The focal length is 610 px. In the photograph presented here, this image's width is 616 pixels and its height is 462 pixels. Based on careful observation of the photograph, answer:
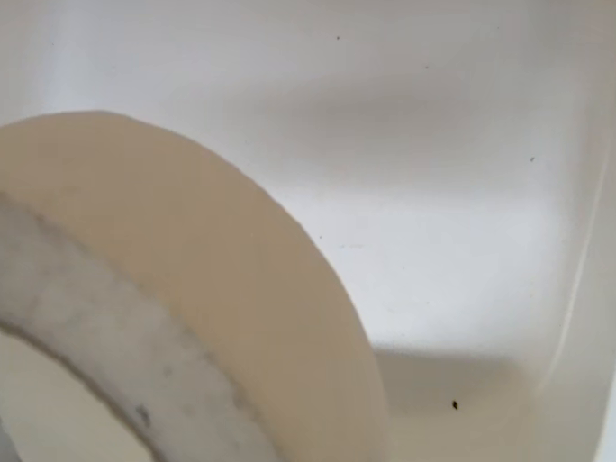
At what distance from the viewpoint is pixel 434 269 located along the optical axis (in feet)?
0.878

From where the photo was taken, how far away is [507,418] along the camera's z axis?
0.253m

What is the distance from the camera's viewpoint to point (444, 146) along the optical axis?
0.267 metres

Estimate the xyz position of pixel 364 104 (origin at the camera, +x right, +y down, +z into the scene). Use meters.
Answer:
(0.025, -0.055, 0.278)

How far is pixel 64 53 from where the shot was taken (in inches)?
13.11

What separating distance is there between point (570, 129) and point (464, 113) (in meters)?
0.042

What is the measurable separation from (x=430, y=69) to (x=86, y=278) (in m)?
0.225

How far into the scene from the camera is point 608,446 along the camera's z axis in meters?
0.179

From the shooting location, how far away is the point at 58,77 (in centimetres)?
33.5

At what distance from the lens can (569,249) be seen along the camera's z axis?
0.824 feet

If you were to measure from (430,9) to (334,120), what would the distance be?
6.2 cm

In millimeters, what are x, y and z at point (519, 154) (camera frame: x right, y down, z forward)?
(87, -31, 257)

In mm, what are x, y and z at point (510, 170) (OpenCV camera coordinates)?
(84, -24, 258)

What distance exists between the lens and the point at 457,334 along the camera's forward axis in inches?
10.41

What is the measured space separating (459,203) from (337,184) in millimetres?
55

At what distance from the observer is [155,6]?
1.027 feet
